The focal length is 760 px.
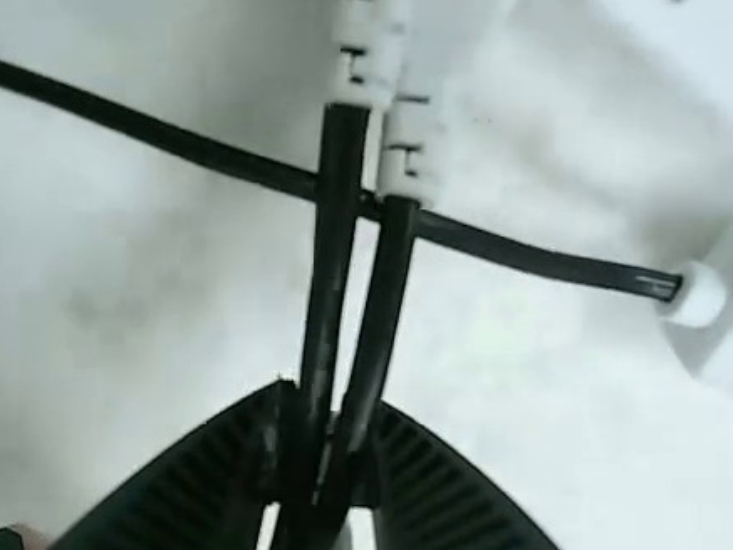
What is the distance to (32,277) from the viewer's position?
160mm

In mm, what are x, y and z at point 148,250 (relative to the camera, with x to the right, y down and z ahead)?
(-45, -5, 155)

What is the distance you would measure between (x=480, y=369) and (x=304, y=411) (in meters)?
0.058

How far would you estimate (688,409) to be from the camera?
0.171 m

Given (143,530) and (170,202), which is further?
(170,202)

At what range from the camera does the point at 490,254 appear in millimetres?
148

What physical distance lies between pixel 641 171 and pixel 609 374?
0.046 meters

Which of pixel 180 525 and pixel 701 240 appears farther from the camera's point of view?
pixel 701 240

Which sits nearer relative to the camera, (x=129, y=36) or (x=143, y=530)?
(x=143, y=530)

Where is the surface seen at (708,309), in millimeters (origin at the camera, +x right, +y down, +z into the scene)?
(61, 6, 140)

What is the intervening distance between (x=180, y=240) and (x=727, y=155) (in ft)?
0.343

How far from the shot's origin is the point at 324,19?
13.3 centimetres

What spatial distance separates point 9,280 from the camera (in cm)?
16.0

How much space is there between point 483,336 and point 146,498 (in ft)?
0.281

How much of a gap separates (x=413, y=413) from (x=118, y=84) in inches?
3.68

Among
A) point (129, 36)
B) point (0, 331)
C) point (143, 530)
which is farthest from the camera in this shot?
point (0, 331)

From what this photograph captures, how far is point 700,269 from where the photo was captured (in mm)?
141

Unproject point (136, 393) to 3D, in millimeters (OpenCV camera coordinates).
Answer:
(-53, 27, 173)

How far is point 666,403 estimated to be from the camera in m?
0.170

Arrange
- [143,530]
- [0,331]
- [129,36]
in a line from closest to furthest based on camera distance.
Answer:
[143,530], [129,36], [0,331]

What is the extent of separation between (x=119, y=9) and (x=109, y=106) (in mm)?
18

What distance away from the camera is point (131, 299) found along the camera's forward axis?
161 millimetres

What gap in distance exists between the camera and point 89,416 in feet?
0.582
